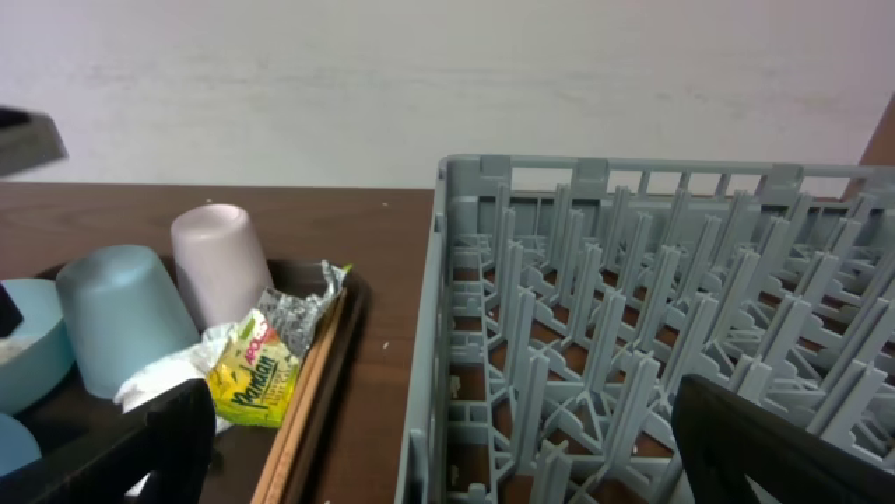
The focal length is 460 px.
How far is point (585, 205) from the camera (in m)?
0.442
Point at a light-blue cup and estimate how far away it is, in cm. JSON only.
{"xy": [129, 322], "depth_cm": 27.9}
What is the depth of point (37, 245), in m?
0.478
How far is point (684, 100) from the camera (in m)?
0.552
